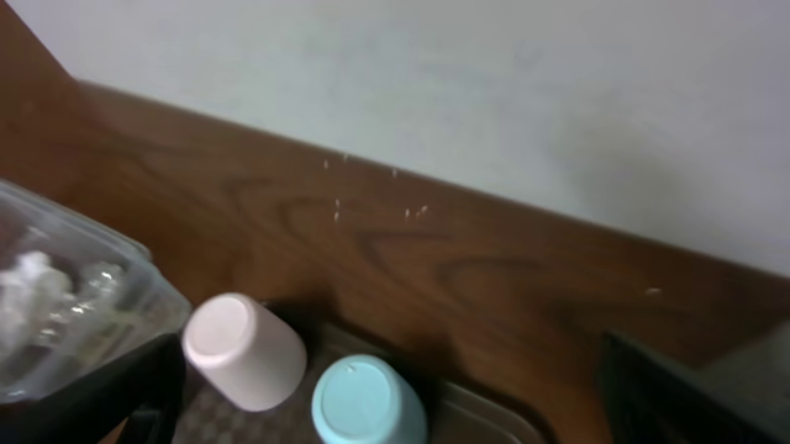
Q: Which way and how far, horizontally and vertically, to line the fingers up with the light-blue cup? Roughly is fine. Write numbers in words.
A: left one centimetre / down thirteen centimetres
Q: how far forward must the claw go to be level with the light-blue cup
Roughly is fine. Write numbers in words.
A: ten centimetres
